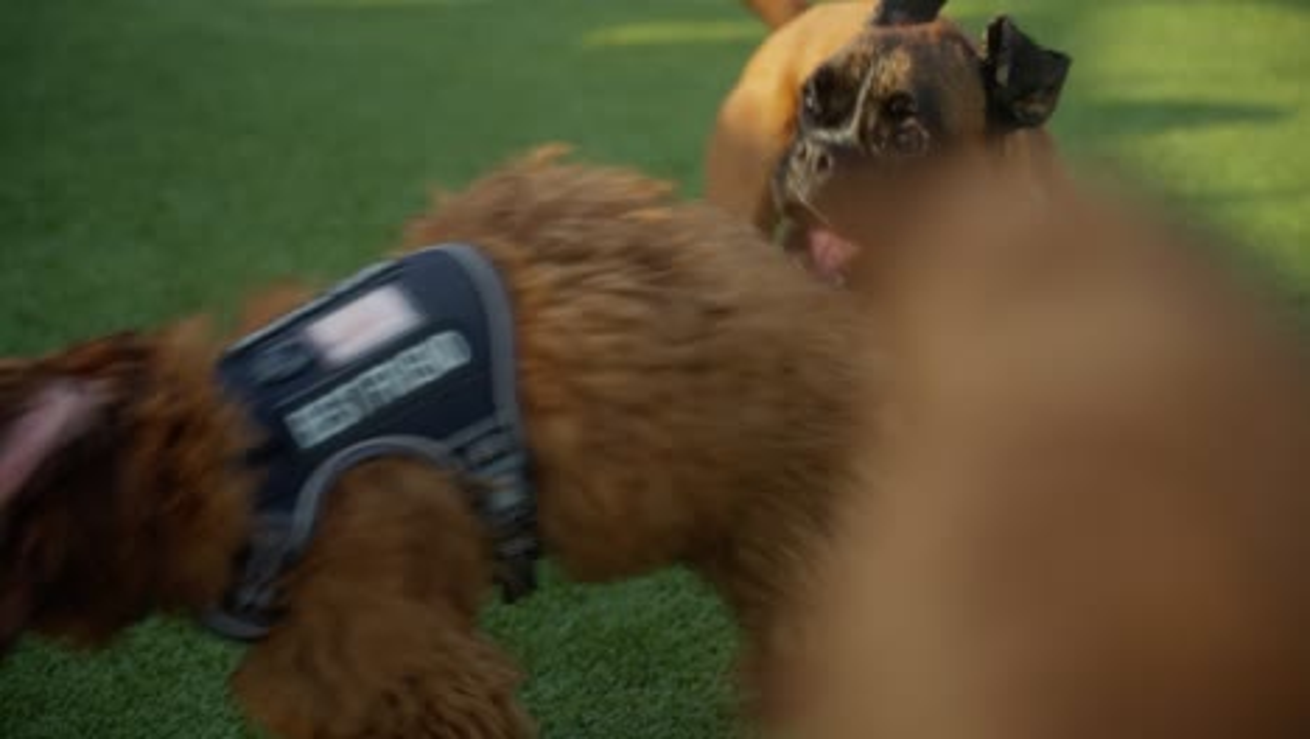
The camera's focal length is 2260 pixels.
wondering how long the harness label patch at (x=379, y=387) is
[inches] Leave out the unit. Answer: 5.6
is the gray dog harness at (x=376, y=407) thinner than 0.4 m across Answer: yes
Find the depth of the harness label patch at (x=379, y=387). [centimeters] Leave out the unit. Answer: 161.9
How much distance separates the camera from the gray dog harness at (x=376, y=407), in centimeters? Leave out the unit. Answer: 161.6
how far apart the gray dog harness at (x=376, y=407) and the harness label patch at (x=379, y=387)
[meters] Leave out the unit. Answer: 0.015
